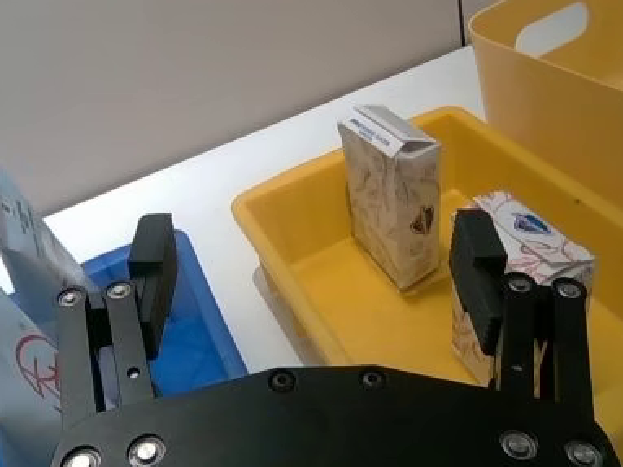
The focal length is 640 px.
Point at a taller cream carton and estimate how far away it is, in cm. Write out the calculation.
Location: (391, 194)
Opposite edges: (384, 107), (411, 286)
Span in pixels = √((411 - 384)² + (286 - 107)²) = 181 px
Real span ≈ 11.7 cm
Distance from the camera = focal length × real span / span in pixels = 640 × 11.7 / 181 = 41.4 cm
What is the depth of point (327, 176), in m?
0.45
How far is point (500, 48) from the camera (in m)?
0.42
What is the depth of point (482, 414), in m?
0.11
